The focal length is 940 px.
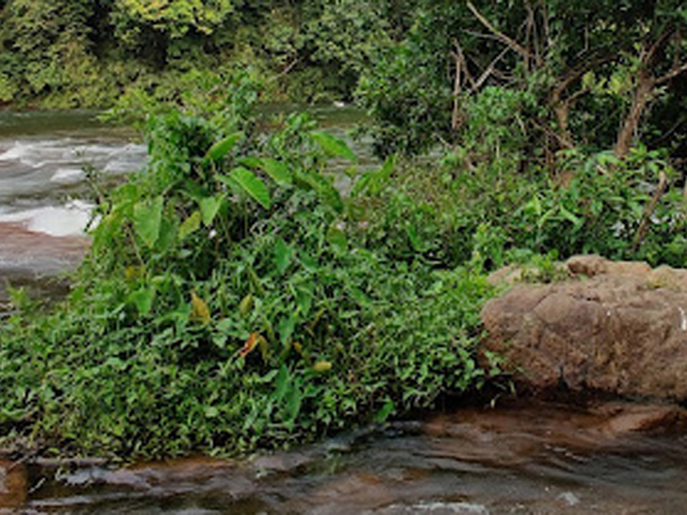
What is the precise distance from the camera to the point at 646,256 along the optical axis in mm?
6298

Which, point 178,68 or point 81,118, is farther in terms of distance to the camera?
point 178,68

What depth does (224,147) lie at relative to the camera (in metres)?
4.72

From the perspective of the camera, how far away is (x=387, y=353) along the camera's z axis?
454 cm

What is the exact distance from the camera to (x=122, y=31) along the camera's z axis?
37.8 meters

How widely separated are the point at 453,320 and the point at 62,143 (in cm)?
1870

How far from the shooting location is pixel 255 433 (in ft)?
13.8

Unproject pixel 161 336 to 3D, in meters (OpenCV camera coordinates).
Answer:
(-0.82, 0.36, 4.42)

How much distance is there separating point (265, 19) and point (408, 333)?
38183 mm

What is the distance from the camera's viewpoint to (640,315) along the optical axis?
465 centimetres

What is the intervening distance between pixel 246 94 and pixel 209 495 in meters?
2.36

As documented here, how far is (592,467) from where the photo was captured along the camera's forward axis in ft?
13.2

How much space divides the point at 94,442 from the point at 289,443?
0.81 meters

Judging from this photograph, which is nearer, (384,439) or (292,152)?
(384,439)

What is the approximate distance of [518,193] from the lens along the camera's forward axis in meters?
6.34

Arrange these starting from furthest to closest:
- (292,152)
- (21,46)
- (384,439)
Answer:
(21,46) > (292,152) > (384,439)

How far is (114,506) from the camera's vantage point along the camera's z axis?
150 inches

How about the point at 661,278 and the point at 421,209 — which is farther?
the point at 421,209

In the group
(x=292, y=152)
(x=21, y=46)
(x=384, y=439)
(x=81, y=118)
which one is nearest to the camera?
(x=384, y=439)

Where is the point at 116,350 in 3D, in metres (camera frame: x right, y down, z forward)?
(-1.01, 0.42, 4.42)

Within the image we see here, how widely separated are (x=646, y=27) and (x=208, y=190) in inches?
157

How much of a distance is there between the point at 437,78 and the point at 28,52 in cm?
3306

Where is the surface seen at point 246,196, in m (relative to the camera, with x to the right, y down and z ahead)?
(-0.49, -0.31, 4.95)
